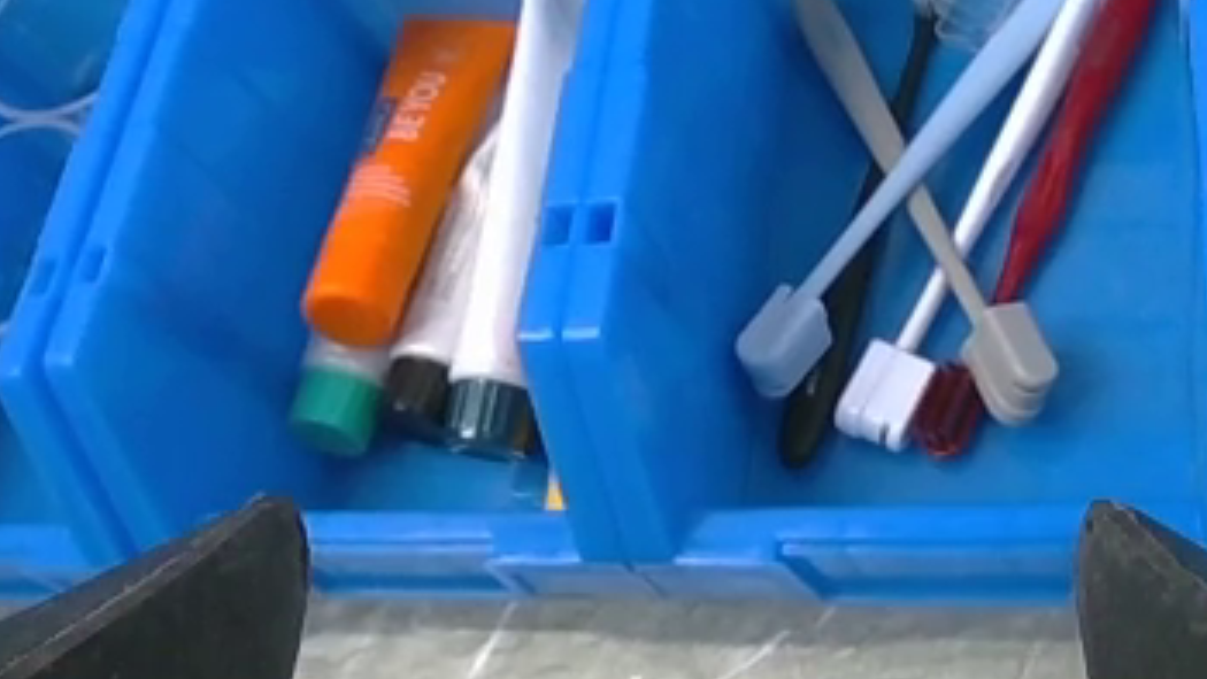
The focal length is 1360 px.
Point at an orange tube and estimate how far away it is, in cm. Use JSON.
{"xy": [443, 77], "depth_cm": 47.6}
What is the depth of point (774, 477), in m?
0.399
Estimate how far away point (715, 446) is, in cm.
36.9
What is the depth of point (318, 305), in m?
0.412
